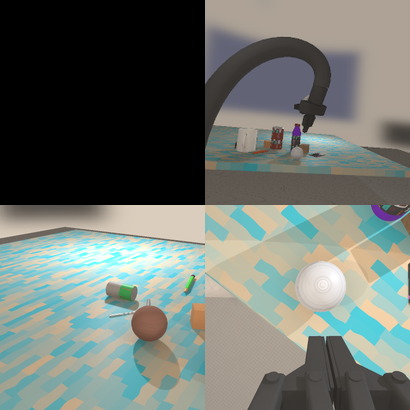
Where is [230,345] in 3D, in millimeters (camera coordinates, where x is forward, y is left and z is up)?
(974, 442, -220)

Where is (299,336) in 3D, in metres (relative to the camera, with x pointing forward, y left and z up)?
(0.225, 0.011, -0.037)

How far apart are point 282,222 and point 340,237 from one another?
0.252ft

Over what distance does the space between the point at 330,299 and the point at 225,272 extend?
0.143 meters

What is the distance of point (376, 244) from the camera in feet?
0.726

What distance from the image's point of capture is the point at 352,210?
0.717ft

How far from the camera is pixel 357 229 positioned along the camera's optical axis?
0.721 ft

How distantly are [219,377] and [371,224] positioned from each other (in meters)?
1.095

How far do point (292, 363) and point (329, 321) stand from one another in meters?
0.828

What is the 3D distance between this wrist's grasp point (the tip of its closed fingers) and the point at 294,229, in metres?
0.176

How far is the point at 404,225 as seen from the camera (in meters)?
0.217

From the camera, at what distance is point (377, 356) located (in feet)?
0.749

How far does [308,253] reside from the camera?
22.0cm

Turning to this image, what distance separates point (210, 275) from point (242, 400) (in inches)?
39.49

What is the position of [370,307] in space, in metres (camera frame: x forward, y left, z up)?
(0.225, -0.082, 0.000)

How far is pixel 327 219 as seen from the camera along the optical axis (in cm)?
21.9

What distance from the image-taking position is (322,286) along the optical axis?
0.544ft

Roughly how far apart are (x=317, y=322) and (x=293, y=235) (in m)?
0.115

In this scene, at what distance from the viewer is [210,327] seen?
0.967 meters
